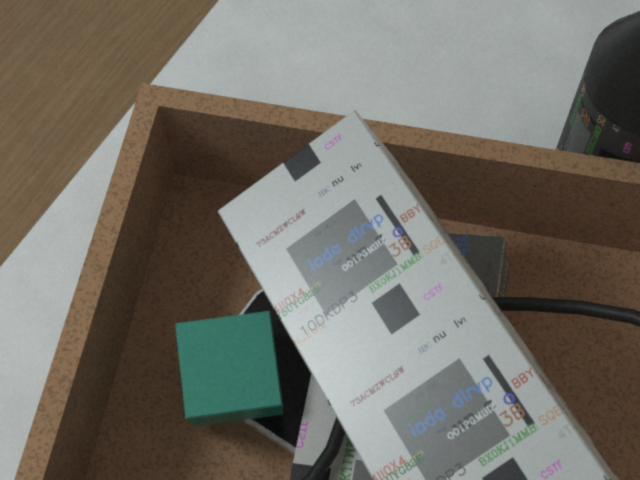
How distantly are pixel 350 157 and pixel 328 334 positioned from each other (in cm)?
8.1

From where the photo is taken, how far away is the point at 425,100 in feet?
2.222

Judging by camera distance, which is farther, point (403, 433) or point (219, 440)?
point (219, 440)

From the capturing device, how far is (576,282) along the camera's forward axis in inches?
24.34

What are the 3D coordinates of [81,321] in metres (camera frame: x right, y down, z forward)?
(-0.115, 0.039, 0.530)

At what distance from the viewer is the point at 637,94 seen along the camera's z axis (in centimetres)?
53.2

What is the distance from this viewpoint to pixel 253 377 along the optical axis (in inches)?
20.98

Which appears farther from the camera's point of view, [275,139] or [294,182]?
[275,139]

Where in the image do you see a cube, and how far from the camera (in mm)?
(229, 369), 534 mm

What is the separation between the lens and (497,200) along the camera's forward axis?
606 millimetres

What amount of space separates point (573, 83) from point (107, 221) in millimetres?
306

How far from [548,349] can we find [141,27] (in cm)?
102.9

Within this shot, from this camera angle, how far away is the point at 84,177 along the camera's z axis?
2.142 ft

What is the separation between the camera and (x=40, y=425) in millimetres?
507

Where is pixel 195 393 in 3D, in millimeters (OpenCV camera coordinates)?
(-60, 74, 530)

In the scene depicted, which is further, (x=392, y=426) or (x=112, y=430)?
(x=112, y=430)

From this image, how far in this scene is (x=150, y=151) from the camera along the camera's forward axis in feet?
1.923

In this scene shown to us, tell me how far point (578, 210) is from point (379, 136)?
0.387 ft
